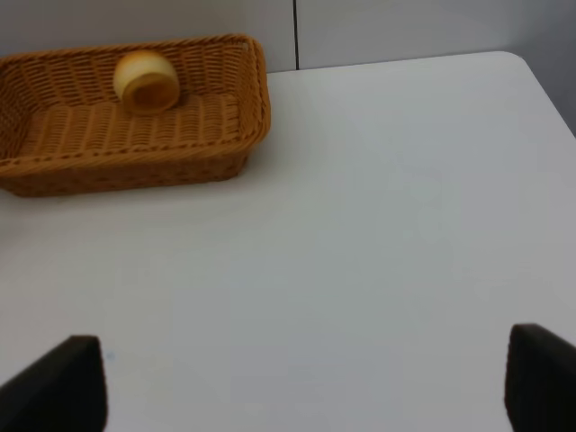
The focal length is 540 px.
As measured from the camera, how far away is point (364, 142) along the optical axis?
577 mm

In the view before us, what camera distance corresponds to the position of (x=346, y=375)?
401mm

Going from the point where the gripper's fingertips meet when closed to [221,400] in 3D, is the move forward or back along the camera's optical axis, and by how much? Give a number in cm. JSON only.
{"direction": "forward", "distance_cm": 27.4}

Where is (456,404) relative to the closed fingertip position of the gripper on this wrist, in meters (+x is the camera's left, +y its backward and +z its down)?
(-0.114, -0.263, 0.098)

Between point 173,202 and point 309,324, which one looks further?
point 173,202

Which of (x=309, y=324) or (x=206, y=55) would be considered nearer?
(x=309, y=324)

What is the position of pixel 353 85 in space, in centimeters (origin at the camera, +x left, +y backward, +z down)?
(-7.8, -64.7, -15.9)

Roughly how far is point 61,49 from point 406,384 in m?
0.535

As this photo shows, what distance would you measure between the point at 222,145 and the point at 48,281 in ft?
0.630

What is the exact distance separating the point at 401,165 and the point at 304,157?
0.099 metres

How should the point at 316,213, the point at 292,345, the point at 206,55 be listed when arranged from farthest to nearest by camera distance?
the point at 206,55
the point at 316,213
the point at 292,345

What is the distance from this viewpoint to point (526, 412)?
11.0cm

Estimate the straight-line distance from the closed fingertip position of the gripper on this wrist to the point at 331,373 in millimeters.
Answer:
297

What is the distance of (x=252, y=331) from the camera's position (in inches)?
16.94

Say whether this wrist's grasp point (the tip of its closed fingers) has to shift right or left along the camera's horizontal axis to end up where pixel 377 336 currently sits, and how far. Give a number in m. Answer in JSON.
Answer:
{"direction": "right", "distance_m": 0.065}

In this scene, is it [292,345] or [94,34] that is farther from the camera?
[94,34]

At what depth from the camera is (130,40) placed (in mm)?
639

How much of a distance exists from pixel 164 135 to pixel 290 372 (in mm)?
306

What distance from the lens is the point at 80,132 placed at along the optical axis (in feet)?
1.973

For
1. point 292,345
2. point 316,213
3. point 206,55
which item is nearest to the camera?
point 292,345

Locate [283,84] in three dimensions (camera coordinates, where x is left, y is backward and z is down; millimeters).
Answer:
(4, -657, -164)

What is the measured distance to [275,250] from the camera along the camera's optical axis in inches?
19.05

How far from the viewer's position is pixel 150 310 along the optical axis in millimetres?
449

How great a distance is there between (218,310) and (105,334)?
90mm

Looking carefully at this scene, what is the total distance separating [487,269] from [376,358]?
5.05 inches

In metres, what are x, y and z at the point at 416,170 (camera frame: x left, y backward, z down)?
(-0.129, -0.544, -0.049)

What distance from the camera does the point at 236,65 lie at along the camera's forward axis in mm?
626
